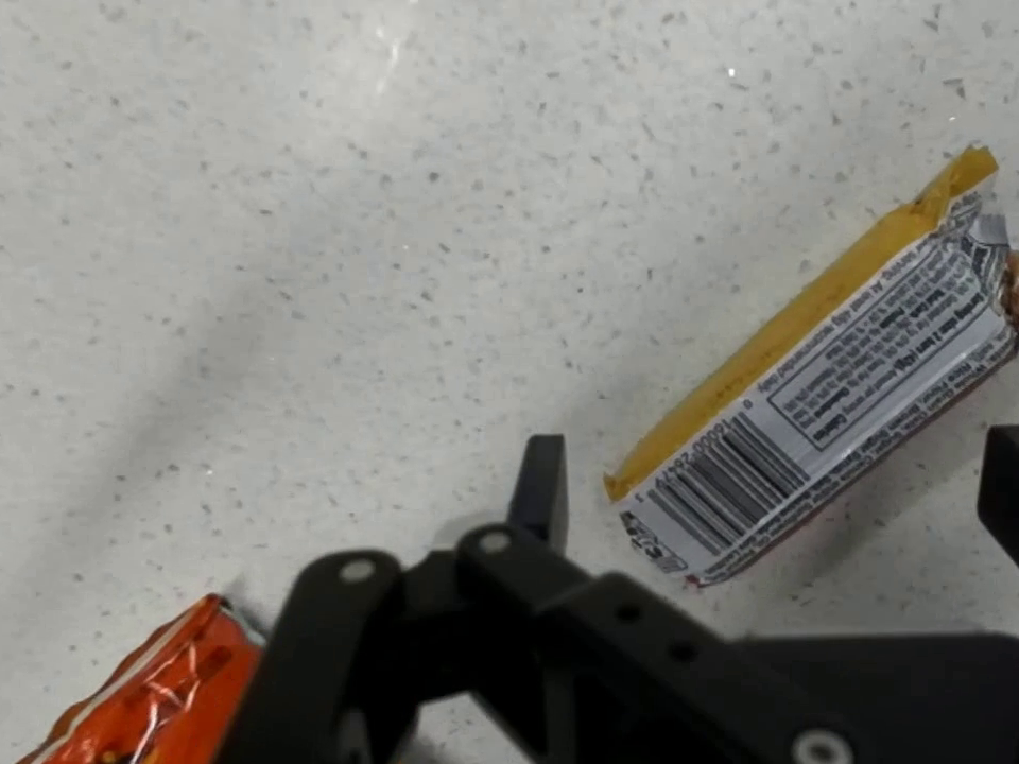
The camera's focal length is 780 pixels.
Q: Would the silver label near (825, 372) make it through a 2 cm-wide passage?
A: nope
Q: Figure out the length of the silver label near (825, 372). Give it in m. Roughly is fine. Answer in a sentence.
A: The overall length of the silver label near (825, 372) works out to 0.11 m.
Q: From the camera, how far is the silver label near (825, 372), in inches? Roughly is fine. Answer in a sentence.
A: The distance from the camera to the silver label near (825, 372) is 7 in.
